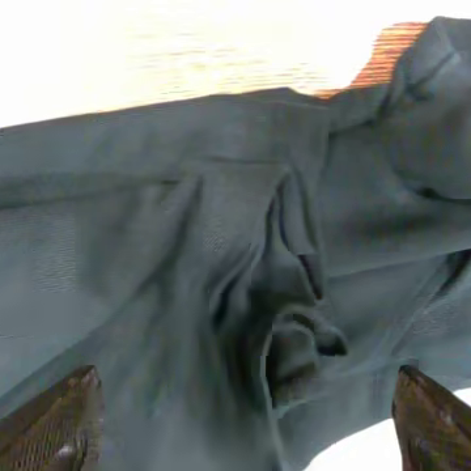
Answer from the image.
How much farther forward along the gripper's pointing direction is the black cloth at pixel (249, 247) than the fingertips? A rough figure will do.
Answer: around 8 cm
